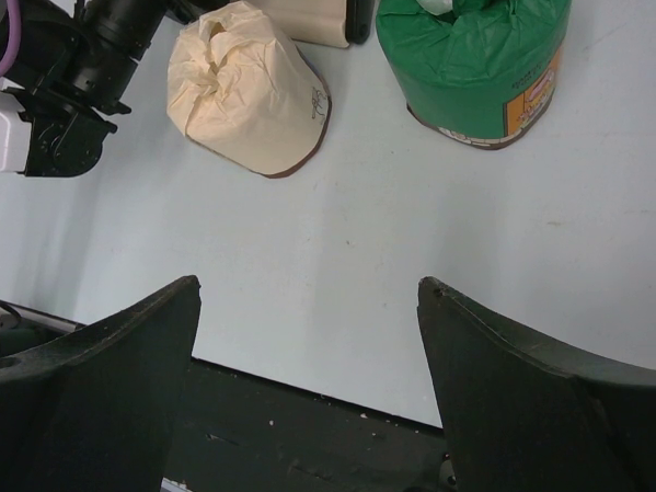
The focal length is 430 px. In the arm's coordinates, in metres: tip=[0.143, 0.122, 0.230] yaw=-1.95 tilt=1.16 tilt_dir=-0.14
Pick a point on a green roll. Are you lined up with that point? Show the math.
Green roll: at (472, 41)
Where the gripper would land, going straight down: (441, 309)
Error right in the image ≈ 0.052 m
Error up in the image ≈ 0.141 m
Image right, in the arm's axes = (cos(yaw), sin(yaw)) = (cos(-1.95), sin(-1.95)) = (-0.370, -0.929)
Image up, in the arm's axes = (-sin(yaw), cos(yaw)) = (0.929, -0.370)
Move = error right · image right + error up · image up = 0.052 · (-0.370, -0.929) + 0.141 · (0.929, -0.370) = (0.112, -0.100) m
Target = tip + move = (0.143, 0.122) + (0.112, -0.100) = (0.255, 0.022) m
Distance to move = √(0.112² + (-0.100)²) = 0.150 m
Lined up (within 0.02 m)? 0.150 ≥ 0.02, so no
